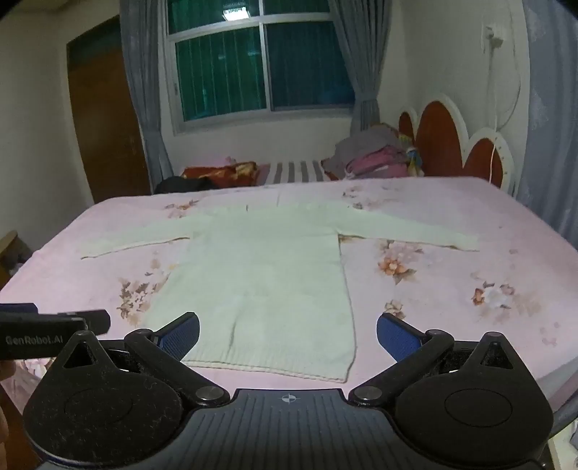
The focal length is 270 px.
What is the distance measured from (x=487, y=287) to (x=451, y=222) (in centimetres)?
27.4

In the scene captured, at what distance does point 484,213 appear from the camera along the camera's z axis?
25.91 inches

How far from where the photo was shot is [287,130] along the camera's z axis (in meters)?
2.145

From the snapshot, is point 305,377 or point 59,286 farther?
point 59,286

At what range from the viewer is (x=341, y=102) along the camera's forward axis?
2.047m

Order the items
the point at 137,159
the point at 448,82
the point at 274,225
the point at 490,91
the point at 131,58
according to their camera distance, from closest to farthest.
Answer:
the point at 274,225, the point at 490,91, the point at 448,82, the point at 131,58, the point at 137,159

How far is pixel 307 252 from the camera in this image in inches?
22.67

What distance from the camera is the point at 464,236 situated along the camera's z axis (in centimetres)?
57.6

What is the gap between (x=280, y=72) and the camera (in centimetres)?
191.7

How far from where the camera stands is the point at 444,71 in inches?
48.31

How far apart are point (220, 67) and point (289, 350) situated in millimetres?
2351

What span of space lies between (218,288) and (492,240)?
665 millimetres

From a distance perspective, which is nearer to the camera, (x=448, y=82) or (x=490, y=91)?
(x=490, y=91)

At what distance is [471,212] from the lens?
67.6 centimetres

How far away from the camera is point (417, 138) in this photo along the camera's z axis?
1700 millimetres

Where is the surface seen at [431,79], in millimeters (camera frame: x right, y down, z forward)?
(1016, -1203, 1410)

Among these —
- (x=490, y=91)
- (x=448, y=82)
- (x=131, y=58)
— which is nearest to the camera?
(x=490, y=91)

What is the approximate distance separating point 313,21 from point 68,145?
8.798ft

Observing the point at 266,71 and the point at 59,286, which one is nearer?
the point at 59,286

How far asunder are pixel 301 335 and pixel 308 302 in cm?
7.4

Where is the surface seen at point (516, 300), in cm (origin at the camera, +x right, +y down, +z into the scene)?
(44.5, 9.7, 37.4)

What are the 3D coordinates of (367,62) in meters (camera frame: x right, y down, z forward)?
(0.649, -1.523, 1.729)

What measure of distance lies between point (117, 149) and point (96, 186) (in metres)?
0.517
